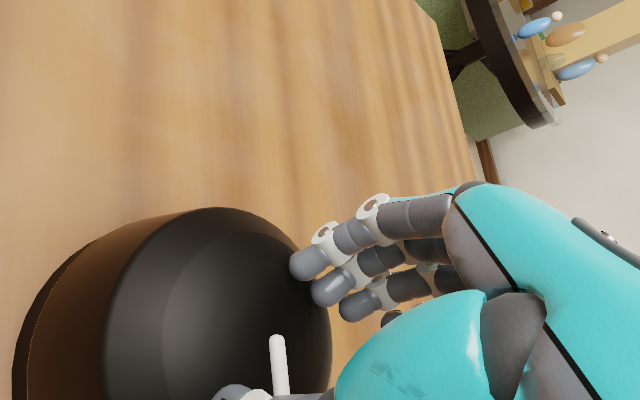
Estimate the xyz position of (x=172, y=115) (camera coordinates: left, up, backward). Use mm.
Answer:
(62, 36, -179)

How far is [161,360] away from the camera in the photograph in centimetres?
9.4

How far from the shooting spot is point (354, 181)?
0.899 ft

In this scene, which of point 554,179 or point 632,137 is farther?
point 554,179

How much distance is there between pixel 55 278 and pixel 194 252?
0.162ft

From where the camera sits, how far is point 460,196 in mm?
84

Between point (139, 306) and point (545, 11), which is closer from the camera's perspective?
point (139, 306)

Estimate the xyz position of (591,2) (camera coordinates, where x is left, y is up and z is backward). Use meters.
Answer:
(-1.989, 1.447, -3.108)

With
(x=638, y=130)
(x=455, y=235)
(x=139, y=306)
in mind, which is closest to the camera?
(x=455, y=235)

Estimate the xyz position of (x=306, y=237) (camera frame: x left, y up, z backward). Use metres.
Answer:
(0.007, -0.020, -0.222)

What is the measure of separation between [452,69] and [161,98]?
224.2 cm

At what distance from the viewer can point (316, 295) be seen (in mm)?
124

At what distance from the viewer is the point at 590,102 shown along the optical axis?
301.8 cm

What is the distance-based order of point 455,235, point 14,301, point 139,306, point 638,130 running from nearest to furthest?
1. point 455,235
2. point 139,306
3. point 14,301
4. point 638,130

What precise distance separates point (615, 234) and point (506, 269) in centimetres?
336.6

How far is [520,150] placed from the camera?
3281 mm

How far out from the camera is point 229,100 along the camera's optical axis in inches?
8.19

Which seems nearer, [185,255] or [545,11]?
[185,255]

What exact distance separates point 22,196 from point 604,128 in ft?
11.550

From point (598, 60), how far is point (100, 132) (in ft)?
7.917

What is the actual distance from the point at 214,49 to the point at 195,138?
0.179 feet

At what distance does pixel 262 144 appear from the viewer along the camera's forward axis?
0.217 m

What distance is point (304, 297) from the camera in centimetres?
12.7
